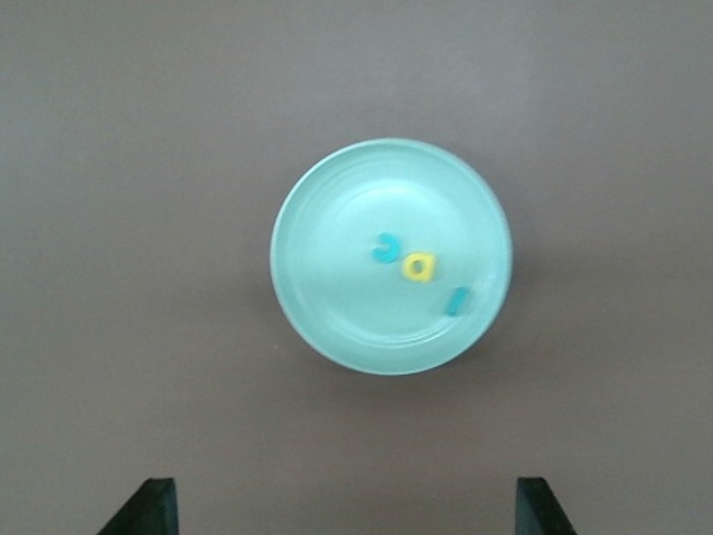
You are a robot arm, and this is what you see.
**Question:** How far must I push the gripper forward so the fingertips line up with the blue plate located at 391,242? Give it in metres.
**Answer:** 0.334 m

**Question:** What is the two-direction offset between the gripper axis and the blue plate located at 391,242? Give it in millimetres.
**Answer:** right by 15 mm; up by 58 mm

